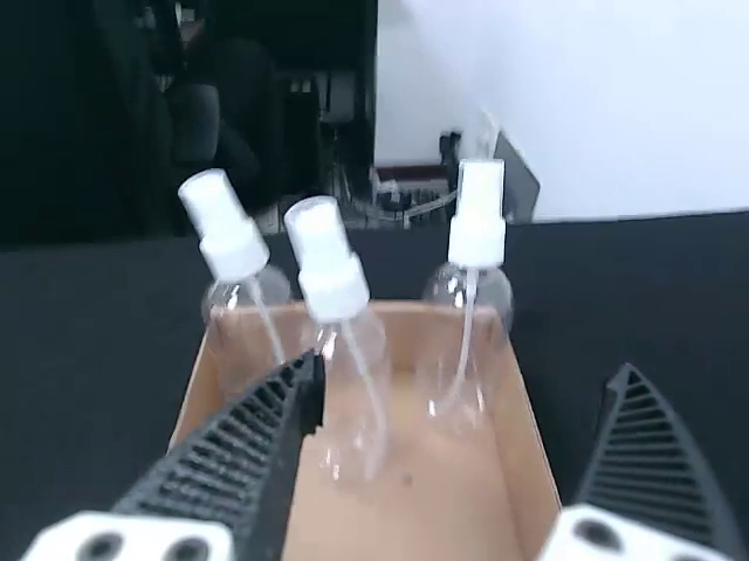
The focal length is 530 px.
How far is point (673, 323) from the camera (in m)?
0.337
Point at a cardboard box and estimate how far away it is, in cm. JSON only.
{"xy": [474, 497], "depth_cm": 25.3}
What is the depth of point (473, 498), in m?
0.253
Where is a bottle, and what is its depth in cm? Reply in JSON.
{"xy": [469, 286], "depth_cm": 24.0}
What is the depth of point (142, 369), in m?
0.300
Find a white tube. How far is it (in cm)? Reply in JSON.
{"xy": [376, 458], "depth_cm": 26.7}
